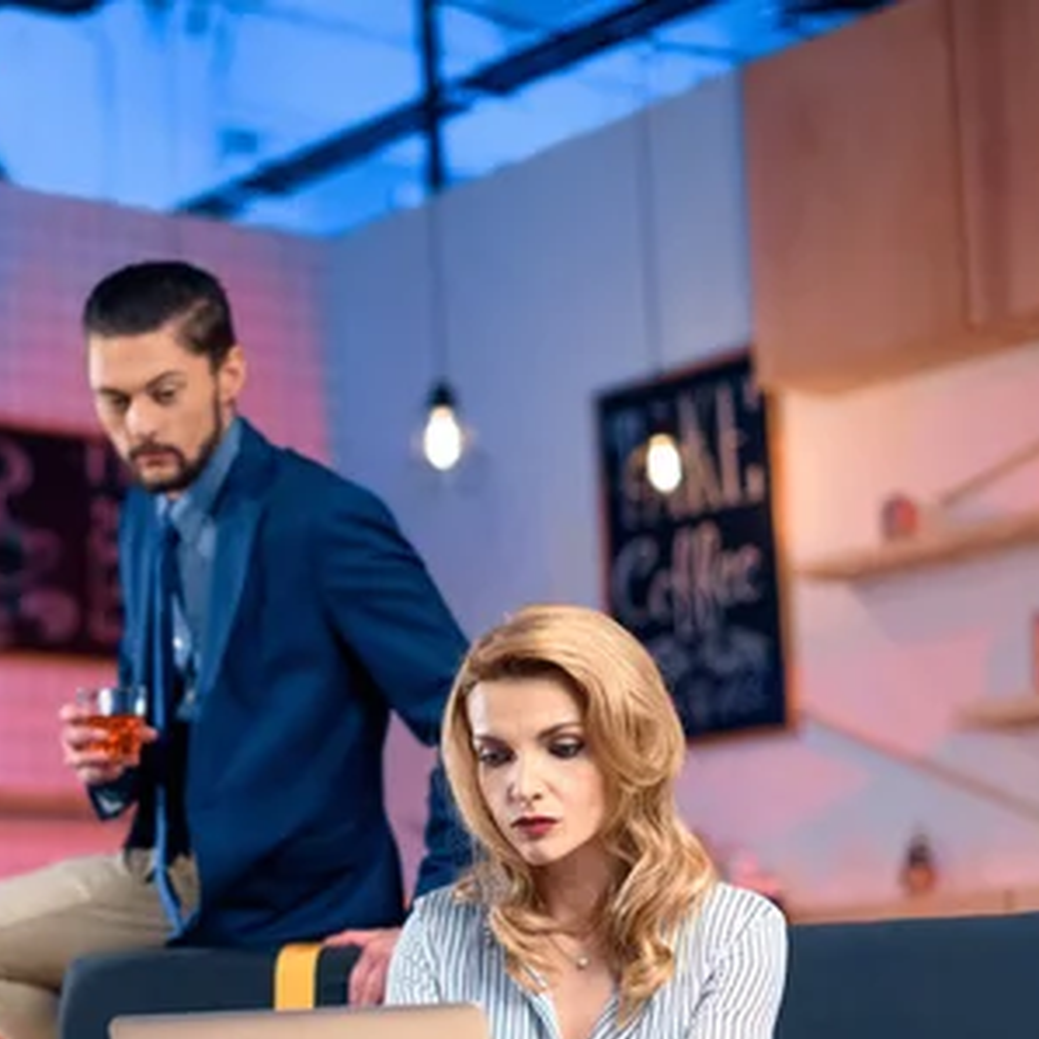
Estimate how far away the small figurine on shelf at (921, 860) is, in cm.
665.6
